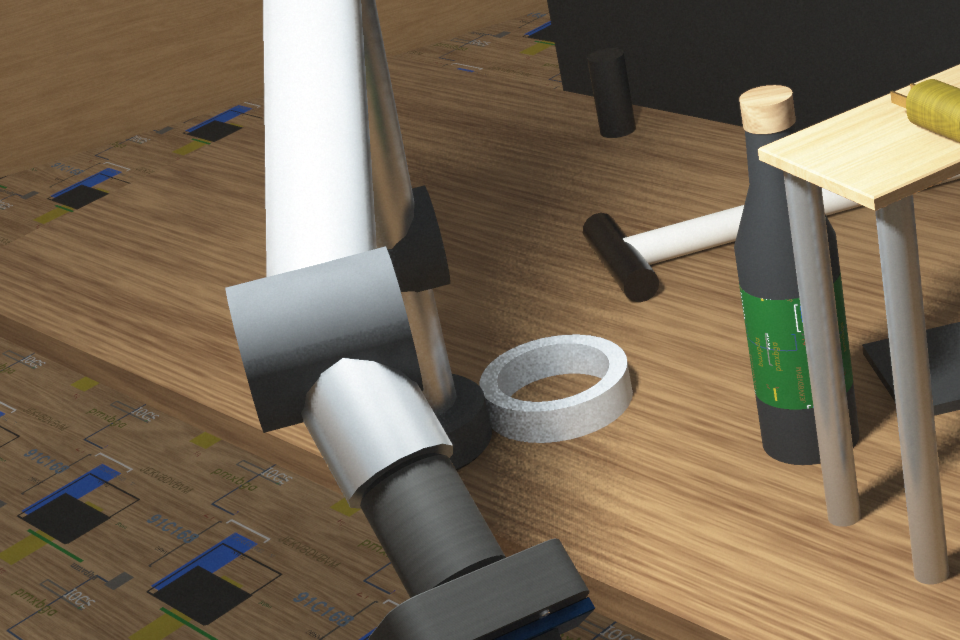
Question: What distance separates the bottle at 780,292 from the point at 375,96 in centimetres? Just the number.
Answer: 26.0

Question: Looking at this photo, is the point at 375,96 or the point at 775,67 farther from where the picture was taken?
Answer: point at 775,67

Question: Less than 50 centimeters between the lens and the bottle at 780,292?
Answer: no

